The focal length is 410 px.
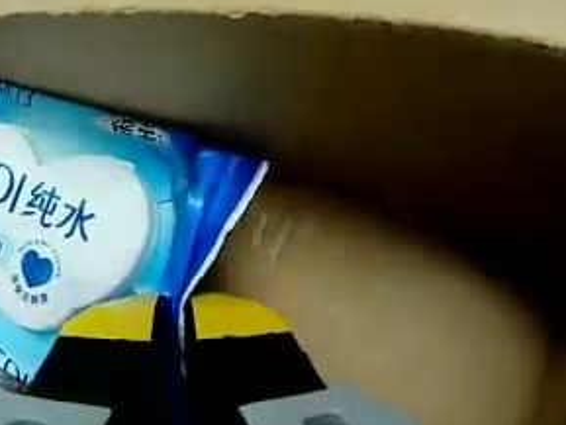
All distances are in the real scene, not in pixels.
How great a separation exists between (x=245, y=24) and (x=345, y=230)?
3.34 inches

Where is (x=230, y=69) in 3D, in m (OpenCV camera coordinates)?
(-0.011, -0.031, 0.085)

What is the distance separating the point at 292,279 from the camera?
0.138 metres

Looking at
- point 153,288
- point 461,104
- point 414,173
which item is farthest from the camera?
point 153,288

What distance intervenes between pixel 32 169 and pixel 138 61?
0.077 m

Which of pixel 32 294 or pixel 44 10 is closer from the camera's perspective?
pixel 44 10

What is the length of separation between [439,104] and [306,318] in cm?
8.3

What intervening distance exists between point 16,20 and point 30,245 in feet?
0.271

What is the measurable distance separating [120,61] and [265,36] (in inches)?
1.93

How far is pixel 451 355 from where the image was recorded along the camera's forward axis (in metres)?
0.119

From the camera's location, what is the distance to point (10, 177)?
0.138m

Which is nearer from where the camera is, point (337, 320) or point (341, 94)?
point (341, 94)

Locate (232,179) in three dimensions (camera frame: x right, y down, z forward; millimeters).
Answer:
(-16, -10, 126)

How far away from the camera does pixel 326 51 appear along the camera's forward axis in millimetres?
69

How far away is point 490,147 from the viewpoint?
3.14 inches

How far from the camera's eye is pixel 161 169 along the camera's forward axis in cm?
13.1

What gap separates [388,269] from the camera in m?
0.131

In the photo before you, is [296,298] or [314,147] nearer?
[314,147]

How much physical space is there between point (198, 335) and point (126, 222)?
54mm

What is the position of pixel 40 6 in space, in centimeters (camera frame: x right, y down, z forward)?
(-6.4, -5.4, 8.6)

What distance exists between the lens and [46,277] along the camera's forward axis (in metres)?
0.129

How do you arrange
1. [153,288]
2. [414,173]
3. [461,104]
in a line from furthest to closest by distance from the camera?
[153,288]
[414,173]
[461,104]

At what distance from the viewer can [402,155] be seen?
0.097 m
